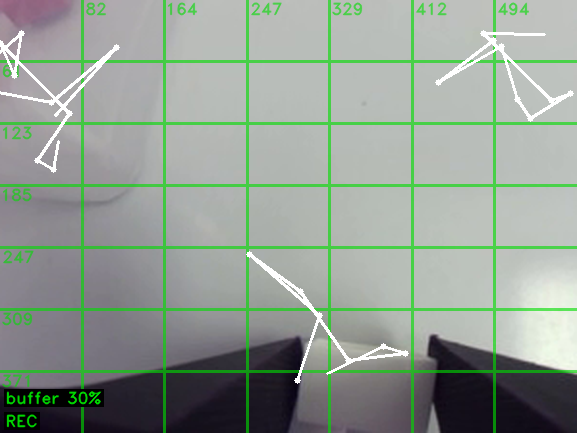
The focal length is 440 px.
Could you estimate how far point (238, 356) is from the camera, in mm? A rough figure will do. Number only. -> 101
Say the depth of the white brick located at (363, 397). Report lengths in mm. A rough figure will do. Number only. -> 111
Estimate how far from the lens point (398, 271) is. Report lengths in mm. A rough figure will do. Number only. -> 130
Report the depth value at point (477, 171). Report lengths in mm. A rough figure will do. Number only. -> 134
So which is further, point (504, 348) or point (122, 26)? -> point (122, 26)
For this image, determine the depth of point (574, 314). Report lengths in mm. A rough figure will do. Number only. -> 118
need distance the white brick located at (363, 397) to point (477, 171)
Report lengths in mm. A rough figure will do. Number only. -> 80
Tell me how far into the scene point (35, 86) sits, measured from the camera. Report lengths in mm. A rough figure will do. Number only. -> 166
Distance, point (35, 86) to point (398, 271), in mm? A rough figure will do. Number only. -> 169
